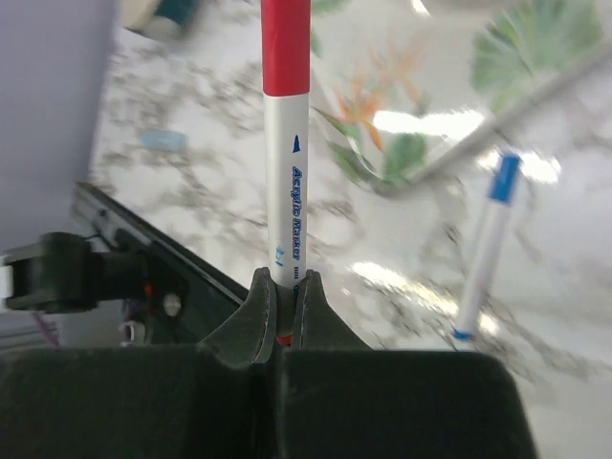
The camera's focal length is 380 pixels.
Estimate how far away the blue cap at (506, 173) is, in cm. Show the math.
Physical size ≈ 3.0 cm
Endpoints: (499, 200), (512, 153)
Apparent size = √((512 − 499)² + (200 − 153)²) = 49 px
Distance = focal length × physical size / apparent size = 380 × 3.0 / 49 = 23.3 cm
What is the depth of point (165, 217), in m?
0.490
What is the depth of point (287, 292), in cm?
12.0
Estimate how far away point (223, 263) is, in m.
0.412
